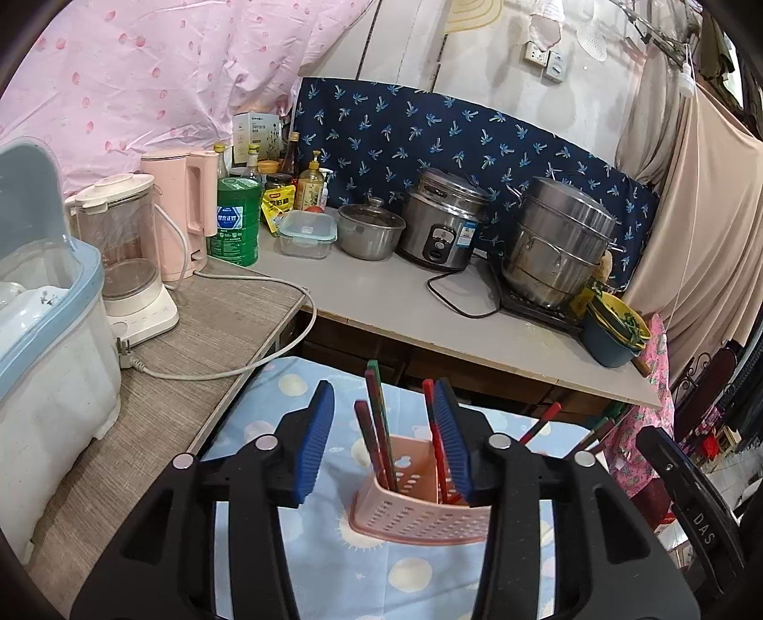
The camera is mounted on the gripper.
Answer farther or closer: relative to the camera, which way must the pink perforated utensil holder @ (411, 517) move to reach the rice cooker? Farther
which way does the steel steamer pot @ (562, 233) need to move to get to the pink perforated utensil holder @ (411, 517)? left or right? Left
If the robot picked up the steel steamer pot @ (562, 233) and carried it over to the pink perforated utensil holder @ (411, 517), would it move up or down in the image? Down
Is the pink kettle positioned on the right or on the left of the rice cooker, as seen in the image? Left
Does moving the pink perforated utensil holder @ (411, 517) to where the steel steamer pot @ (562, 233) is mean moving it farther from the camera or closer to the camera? Farther
